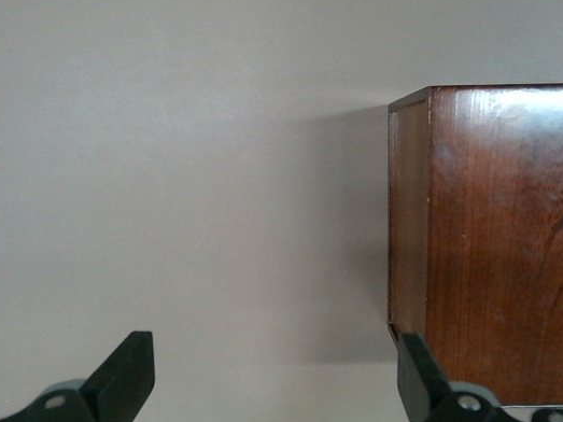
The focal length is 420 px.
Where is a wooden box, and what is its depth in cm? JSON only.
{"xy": [517, 181], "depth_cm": 41.9}
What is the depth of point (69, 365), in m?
0.68
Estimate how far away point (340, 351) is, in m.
0.67
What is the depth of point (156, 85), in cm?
62.1
